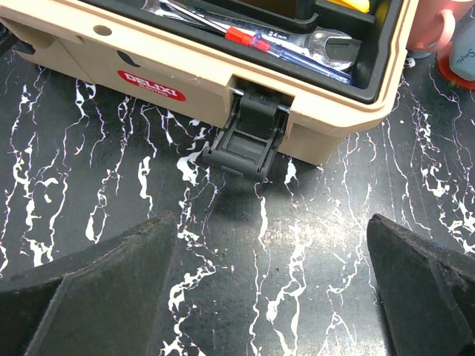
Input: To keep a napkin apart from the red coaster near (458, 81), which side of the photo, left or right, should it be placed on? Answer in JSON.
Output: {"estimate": "left"}
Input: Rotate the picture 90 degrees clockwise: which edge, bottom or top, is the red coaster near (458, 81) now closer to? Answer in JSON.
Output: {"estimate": "bottom"}
